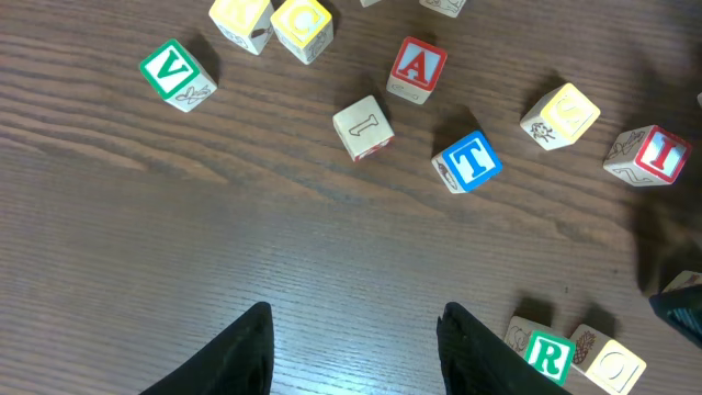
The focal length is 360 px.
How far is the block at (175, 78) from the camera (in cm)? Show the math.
Actual span ≈ 3.2 cm
Edges: (158, 93), (197, 61)
Span in pixels = √((197 - 158)² + (93 - 61)²) = 50 px
Depth = focal length · actual span / span in pixels = 360 · 3.2 / 50 = 23.0 cm
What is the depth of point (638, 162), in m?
0.228
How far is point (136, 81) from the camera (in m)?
0.256
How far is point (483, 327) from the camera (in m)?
0.078
